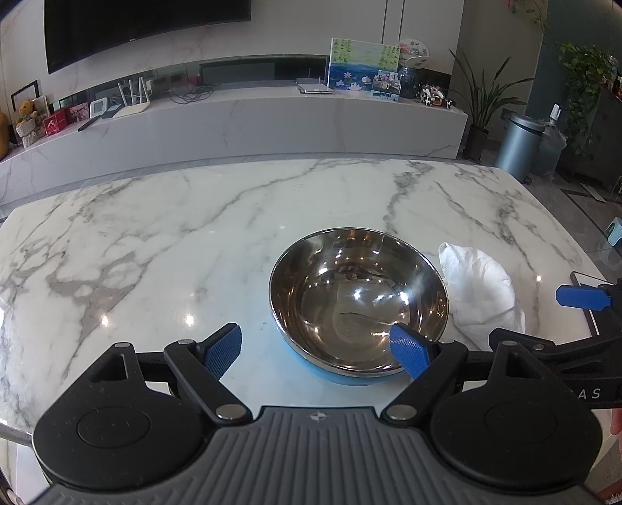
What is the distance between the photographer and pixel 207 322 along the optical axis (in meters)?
0.250

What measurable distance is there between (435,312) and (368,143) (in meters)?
1.389

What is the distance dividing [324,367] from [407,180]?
382 mm

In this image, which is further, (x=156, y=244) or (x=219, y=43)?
(x=219, y=43)

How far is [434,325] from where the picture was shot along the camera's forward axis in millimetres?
196

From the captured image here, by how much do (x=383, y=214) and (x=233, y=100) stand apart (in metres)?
1.117

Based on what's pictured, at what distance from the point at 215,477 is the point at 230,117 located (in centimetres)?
141.4

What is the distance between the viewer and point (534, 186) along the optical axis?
4.795 feet

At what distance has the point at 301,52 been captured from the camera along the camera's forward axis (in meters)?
1.231

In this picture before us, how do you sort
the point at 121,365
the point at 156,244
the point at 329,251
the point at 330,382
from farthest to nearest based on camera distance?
1. the point at 156,244
2. the point at 329,251
3. the point at 330,382
4. the point at 121,365

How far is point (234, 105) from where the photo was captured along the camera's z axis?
45.94 inches

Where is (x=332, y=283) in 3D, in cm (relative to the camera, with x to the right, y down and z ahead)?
(1.3, 2.0, 23.9)

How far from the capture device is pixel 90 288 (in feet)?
0.852

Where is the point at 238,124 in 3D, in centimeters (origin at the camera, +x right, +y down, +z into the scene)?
(-37.3, -63.7, 123.6)

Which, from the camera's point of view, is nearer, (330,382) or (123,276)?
(330,382)

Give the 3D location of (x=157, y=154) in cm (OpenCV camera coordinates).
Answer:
(-80.7, -52.7, 124.1)

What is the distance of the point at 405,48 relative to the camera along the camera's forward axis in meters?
1.237

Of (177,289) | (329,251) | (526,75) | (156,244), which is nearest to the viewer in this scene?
(329,251)

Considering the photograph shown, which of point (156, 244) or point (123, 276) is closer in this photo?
point (123, 276)

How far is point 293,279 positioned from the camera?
217 millimetres

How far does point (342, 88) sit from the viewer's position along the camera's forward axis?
1.374 metres

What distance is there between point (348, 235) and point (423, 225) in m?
0.179

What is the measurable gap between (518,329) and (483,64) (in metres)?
1.897
